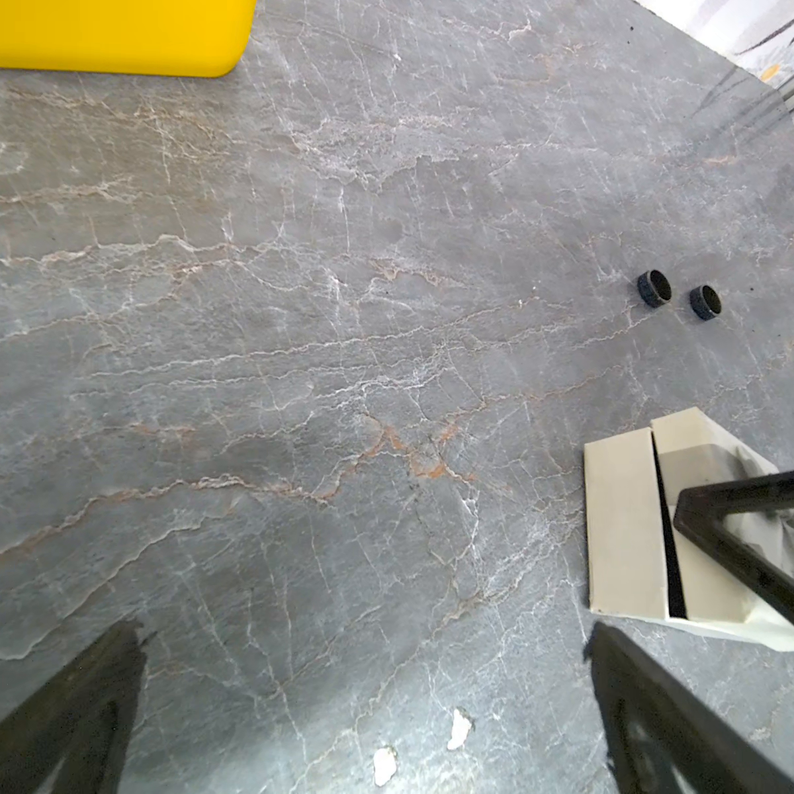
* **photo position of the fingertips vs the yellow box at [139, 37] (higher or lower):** lower
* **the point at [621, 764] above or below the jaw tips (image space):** below
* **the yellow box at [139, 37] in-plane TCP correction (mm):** left by 78 / up by 121
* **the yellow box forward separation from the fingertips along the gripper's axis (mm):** 128
